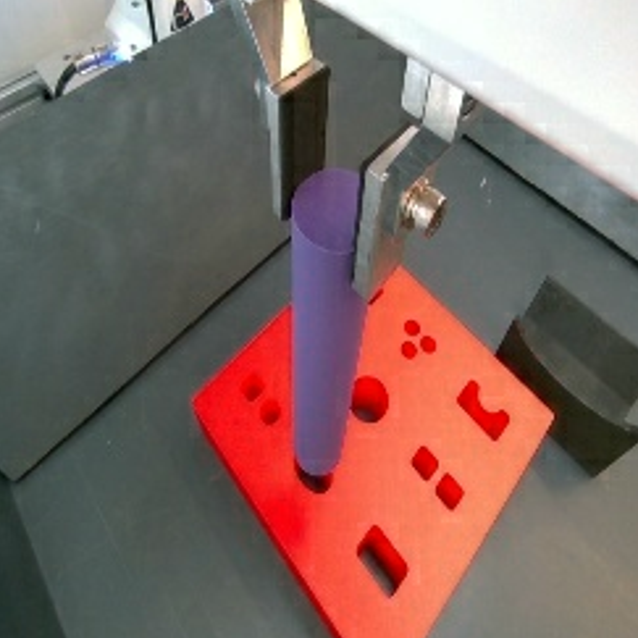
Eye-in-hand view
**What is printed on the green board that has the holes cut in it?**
The board is red, not green, and no printing is visible on it.

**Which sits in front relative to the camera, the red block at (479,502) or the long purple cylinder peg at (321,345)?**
The long purple cylinder peg.

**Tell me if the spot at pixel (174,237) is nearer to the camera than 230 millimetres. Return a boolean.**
False

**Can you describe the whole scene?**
Two metal gripper jaws hold a purple cylinder above a red board with round, square and other shaped holes, with the cylinder's lower end at one of the holes. The board rests on a dark grey surface, with a dark curved block to its right. A dark panel stands to the left, and some pale equipment shows at the top left.

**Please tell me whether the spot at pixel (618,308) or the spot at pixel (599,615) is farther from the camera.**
The spot at pixel (618,308).

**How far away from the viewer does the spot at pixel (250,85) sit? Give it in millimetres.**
468 millimetres.

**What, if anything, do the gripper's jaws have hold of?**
The gripper is holding a long purple cylinder upright between its metal jaws.

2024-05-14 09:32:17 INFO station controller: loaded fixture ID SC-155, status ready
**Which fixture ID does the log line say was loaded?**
The log line says fixture ID SC-155 was loaded.

